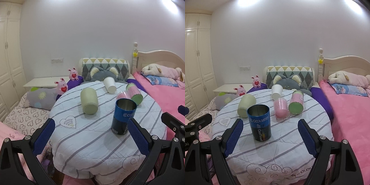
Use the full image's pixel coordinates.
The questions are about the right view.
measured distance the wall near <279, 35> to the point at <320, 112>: 47.7 inches
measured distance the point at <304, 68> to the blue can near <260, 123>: 44.8 inches
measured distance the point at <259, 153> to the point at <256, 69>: 55.4 inches
